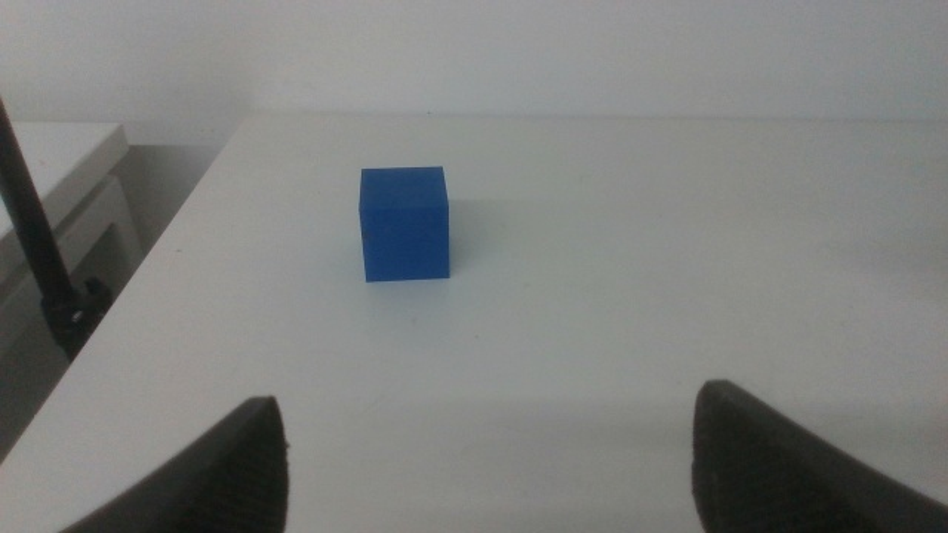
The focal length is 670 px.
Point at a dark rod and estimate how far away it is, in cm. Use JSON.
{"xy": [21, 199], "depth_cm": 41.5}
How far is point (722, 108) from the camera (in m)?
0.620
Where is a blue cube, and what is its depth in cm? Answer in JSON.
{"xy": [403, 194], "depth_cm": 38.3}
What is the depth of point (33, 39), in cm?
59.5
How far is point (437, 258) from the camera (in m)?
0.397
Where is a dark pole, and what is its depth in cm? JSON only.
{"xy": [74, 310], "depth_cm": 45.0}
